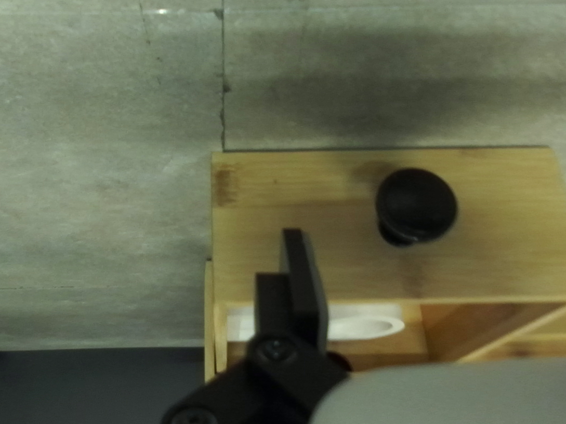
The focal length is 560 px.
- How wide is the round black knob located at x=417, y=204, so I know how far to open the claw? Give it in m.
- around 0.030 metres
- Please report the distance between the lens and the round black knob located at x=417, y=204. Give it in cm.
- around 20.6 centimetres
